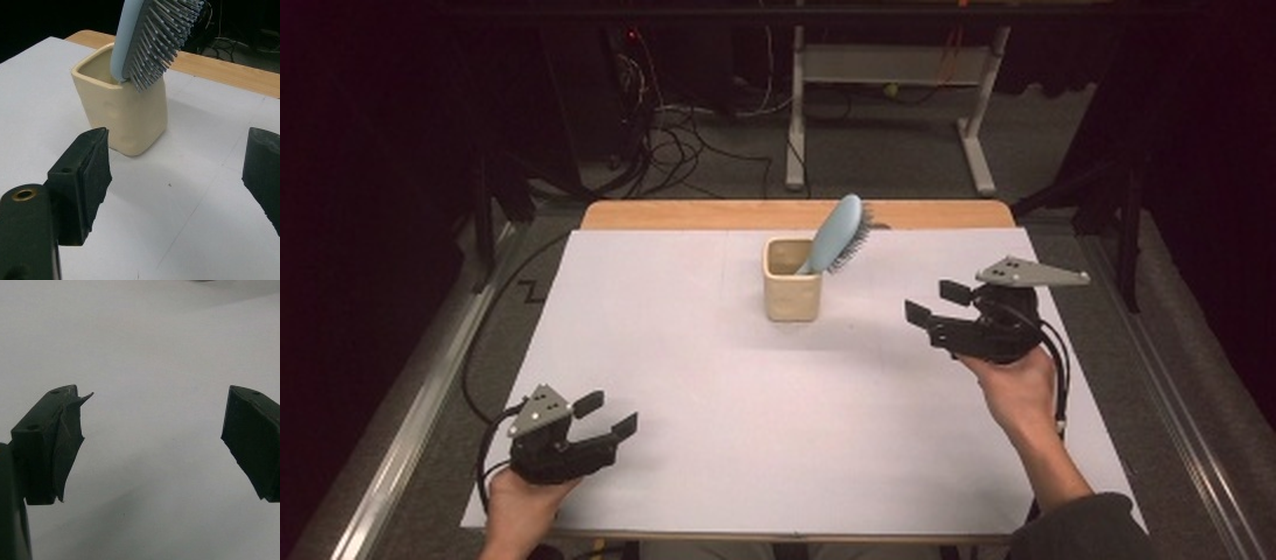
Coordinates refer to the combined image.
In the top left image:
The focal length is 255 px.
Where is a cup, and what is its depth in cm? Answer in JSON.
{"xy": [123, 110], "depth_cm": 25.8}
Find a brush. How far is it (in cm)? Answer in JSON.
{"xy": [155, 35], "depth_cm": 19.1}
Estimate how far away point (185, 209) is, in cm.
26.2
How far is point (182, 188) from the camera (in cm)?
28.0
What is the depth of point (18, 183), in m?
0.308
